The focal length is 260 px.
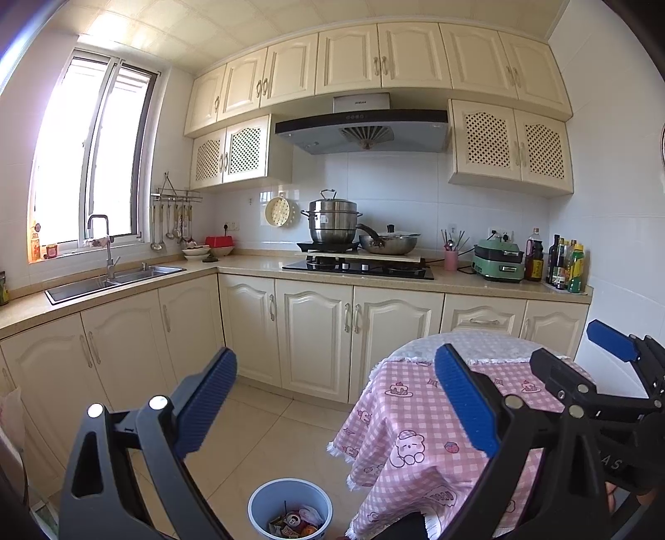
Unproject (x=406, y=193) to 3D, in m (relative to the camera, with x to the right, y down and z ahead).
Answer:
(0.449, -0.523, 1.493)

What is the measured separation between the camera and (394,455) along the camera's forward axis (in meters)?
0.327

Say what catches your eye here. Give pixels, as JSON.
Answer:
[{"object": "blue trash bin", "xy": [291, 505]}]

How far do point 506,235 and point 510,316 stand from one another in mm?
649

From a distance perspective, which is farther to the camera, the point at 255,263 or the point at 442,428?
the point at 255,263

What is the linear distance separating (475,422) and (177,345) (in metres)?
1.351

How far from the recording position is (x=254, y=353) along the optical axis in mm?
1391

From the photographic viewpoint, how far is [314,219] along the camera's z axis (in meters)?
1.365

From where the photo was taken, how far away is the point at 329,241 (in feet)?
4.495

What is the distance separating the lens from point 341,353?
1.207m

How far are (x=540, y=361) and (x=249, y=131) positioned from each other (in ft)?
5.917

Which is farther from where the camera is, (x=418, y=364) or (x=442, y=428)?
(x=418, y=364)

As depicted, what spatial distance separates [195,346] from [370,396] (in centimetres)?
111.4

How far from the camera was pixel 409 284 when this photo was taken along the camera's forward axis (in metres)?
1.039

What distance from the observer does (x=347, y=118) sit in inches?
41.71

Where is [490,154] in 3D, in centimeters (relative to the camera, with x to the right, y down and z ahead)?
(79.8, -63.1, 101.8)

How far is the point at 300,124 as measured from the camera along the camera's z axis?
113.6 cm

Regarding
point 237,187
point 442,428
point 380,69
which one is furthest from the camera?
point 237,187
